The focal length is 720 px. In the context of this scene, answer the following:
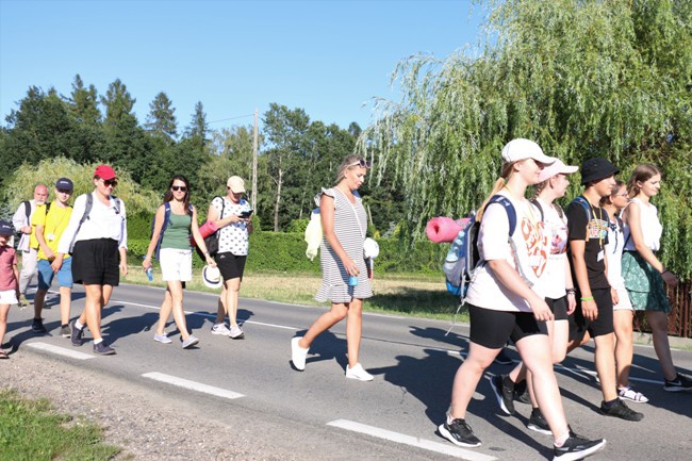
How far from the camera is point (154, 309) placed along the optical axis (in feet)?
41.1

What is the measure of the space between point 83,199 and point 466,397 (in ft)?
15.5

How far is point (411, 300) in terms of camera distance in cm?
1814

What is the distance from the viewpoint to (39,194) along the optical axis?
967 cm

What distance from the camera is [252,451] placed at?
168 inches

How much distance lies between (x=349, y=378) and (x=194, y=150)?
7565 cm

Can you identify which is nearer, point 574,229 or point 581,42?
point 574,229

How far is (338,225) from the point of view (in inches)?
243

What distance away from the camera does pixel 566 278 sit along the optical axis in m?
5.13

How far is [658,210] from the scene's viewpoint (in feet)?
39.2

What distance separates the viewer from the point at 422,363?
7387 millimetres

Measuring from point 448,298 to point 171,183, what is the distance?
1252 centimetres

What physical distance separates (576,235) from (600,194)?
0.46 metres

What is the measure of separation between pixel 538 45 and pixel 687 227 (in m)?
4.23

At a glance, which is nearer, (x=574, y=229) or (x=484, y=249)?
(x=484, y=249)

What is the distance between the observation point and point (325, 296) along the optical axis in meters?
6.24

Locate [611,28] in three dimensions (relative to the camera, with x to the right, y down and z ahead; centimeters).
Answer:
(477, -363, 1287)

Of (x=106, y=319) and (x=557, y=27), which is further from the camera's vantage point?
(x=557, y=27)

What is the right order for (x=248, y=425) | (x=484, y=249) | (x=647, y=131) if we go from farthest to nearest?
(x=647, y=131), (x=248, y=425), (x=484, y=249)

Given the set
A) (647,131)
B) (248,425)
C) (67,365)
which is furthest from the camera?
(647,131)

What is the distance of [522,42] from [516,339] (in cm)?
1035

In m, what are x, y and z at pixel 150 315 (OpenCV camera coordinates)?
(-3.10, 1.35, 11.39)

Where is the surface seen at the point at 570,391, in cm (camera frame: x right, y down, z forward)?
(191, 137, 610)
